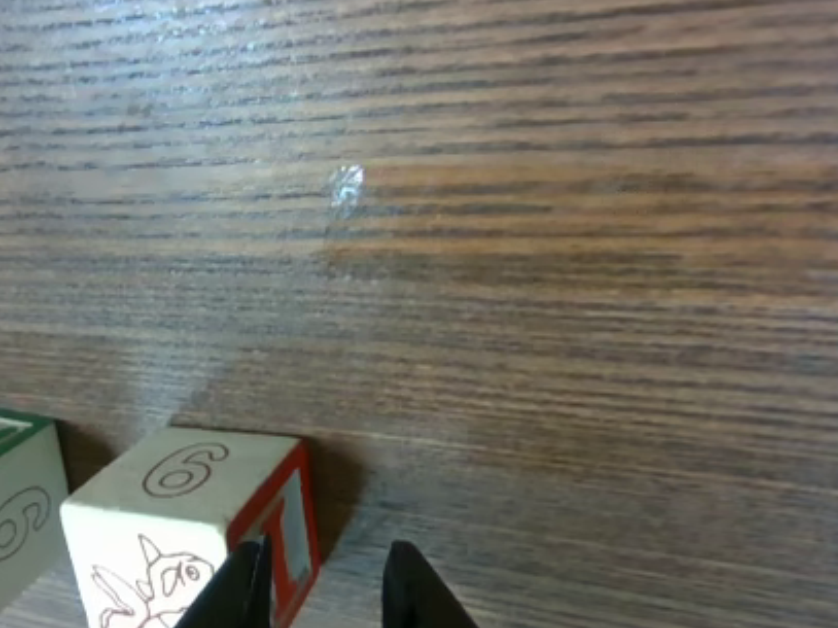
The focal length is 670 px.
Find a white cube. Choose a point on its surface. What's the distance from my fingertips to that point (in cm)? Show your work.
Where the fingertips would meet: pixel (325, 572), depth ~ 9.5 cm
White cube: pixel (206, 486), depth ~ 10.5 cm
Ahead = object depth - fingertip depth = 10.5 - 9.5 = 1.0 cm
Right of the fingertips ~ -1.9 cm
Down from the fingertips ~ -1.0 cm
Straight-line distance = sqrt(ahead**2 + right**2 + down**2) = sqrt(1.0**2 + (-1.9)**2 + (-1.0)**2) = 2.4 cm
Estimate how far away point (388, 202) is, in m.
0.100
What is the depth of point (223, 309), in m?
0.117
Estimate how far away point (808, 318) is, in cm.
8.6
